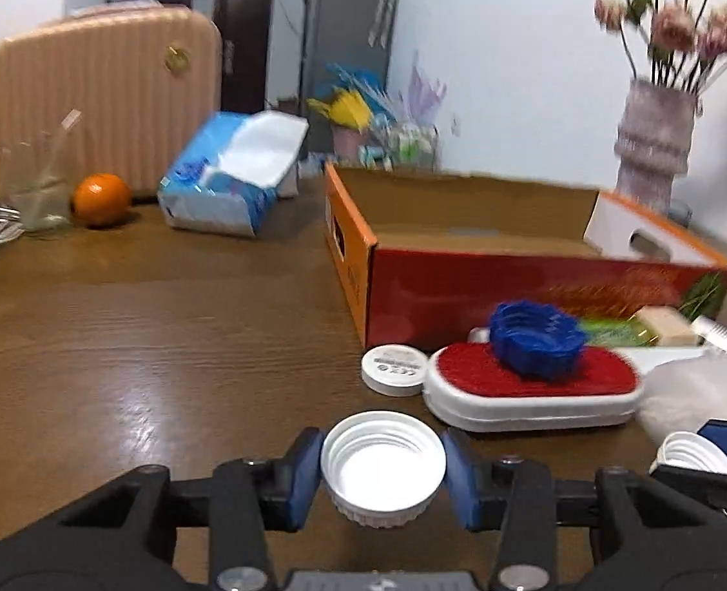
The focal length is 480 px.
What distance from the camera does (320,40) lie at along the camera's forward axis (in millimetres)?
2768

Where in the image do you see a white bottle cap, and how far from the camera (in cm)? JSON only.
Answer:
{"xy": [383, 466], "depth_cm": 13.4}

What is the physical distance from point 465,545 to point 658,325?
0.748ft

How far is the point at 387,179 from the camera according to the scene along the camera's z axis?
1.576ft

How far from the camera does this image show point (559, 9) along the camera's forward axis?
1.201 m

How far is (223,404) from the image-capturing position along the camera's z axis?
24.6 cm

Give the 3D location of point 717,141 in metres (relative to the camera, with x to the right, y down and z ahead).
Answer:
(0.687, -0.315, 0.722)

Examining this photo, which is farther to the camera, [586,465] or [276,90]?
[276,90]

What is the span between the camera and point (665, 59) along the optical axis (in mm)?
573

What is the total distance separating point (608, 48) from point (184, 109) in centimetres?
108.3

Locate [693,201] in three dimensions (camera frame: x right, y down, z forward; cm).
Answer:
(67.2, -20.3, 80.7)

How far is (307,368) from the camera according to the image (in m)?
0.281

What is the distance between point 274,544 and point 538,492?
0.127 metres

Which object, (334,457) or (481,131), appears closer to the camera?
(334,457)

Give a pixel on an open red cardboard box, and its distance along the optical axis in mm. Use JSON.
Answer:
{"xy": [517, 272], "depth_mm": 291}

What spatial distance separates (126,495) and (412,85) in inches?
107.04

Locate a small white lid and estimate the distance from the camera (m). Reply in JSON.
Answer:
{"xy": [394, 370], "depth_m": 0.270}

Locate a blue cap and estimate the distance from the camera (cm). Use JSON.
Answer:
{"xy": [537, 336], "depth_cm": 25.2}

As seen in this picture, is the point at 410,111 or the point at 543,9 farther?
the point at 410,111

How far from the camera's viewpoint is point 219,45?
506 mm

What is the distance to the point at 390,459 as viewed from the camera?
0.137 metres
